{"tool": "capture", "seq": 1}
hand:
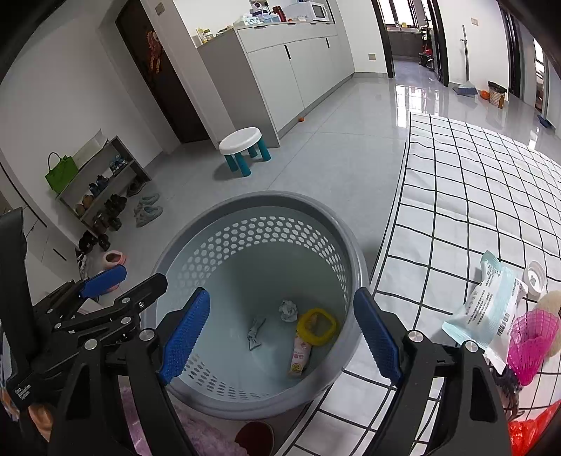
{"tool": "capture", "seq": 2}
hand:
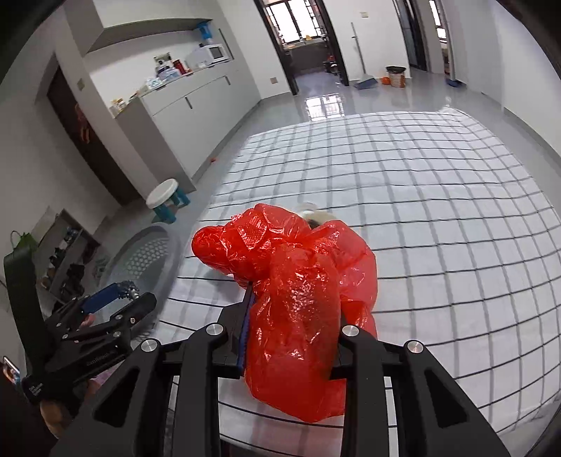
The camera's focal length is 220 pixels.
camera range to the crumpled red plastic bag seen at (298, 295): 0.084 m.
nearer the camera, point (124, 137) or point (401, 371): Point (401, 371).
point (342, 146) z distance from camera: 0.408 m.
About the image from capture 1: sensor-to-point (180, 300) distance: 0.281 m.
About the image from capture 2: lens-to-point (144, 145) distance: 1.208 m.
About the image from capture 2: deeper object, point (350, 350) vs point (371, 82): Point (371, 82).
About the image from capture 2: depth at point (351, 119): 0.489 m.
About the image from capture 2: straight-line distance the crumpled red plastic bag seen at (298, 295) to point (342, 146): 0.407 m.
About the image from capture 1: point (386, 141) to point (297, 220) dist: 1.146 m.
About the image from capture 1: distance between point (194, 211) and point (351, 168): 0.883 m.
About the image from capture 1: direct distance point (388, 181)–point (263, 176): 0.659 m.
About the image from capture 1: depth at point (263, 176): 1.153 m.
